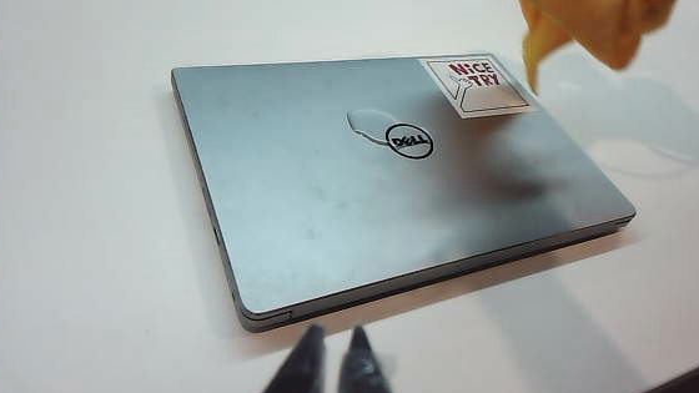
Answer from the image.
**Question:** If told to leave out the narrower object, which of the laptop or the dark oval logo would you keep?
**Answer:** the laptop

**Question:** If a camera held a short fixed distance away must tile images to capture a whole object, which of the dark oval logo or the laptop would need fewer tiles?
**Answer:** the dark oval logo

